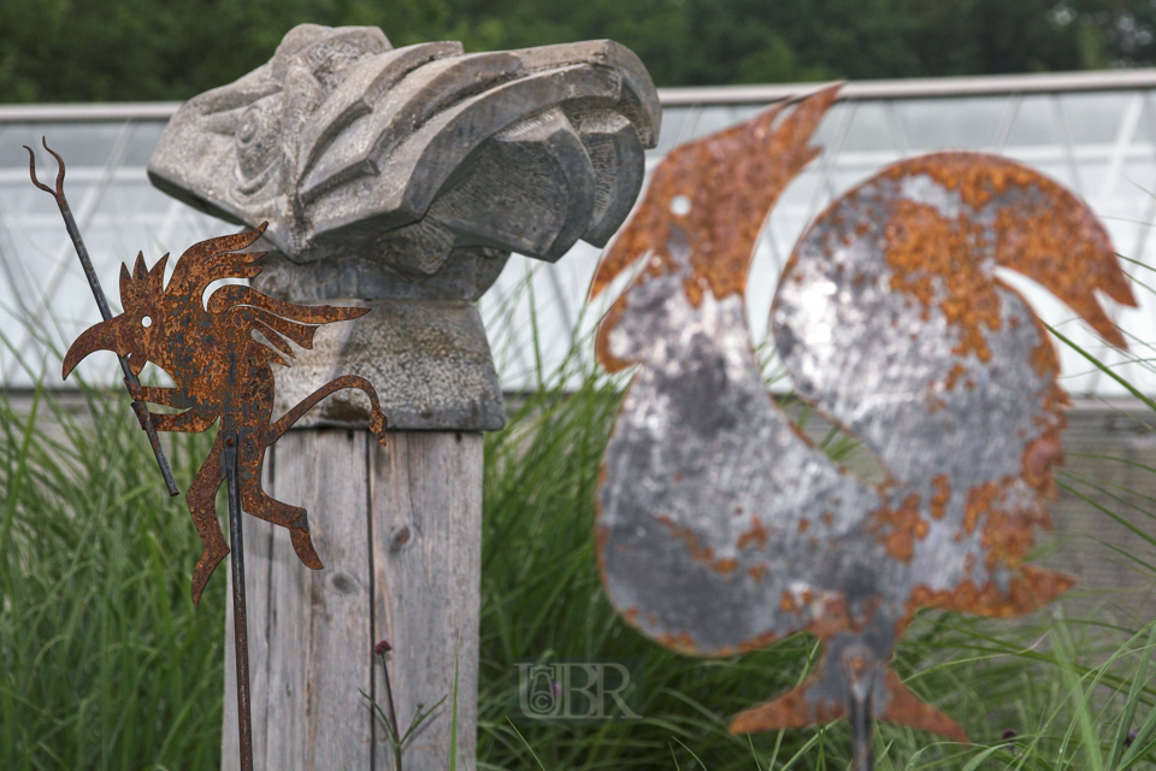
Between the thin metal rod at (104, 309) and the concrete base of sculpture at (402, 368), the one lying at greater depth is the concrete base of sculpture.
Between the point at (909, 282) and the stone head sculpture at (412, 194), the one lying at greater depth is the stone head sculpture at (412, 194).
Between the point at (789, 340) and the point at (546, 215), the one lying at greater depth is the point at (546, 215).
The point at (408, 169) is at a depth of 175 centimeters.
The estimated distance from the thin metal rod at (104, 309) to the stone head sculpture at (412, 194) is 32 centimeters.
